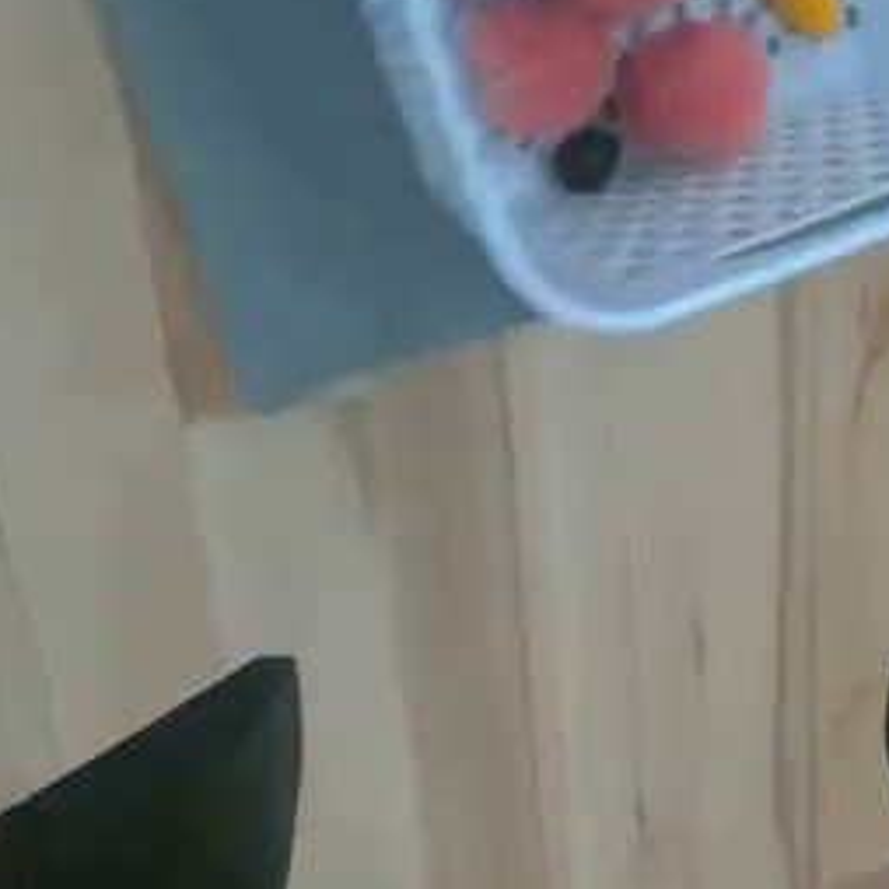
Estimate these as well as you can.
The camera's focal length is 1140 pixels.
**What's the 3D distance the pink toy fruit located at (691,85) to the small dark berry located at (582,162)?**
3.0 centimetres or so.

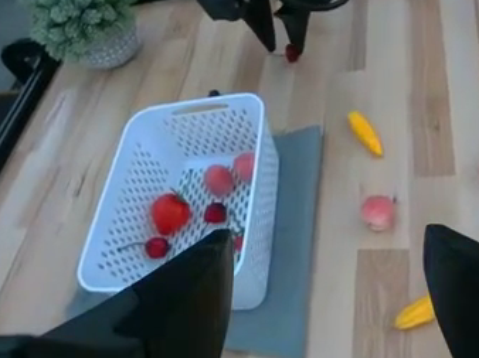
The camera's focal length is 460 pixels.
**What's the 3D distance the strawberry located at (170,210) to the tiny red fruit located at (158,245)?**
3.7 centimetres or so.

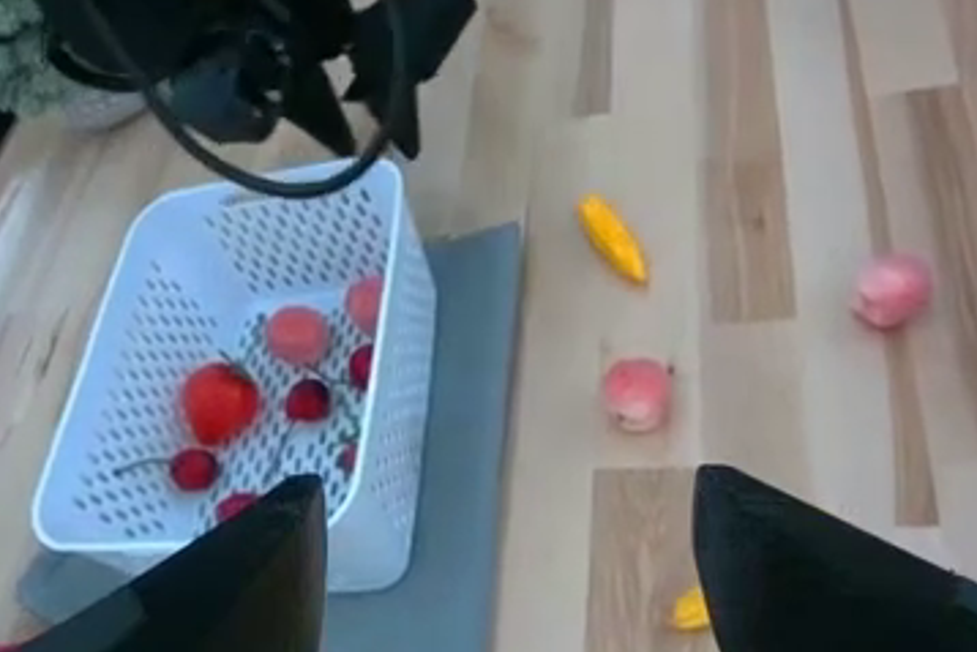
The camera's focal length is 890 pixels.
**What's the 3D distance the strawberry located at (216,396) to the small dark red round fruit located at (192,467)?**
3.7 centimetres or so.

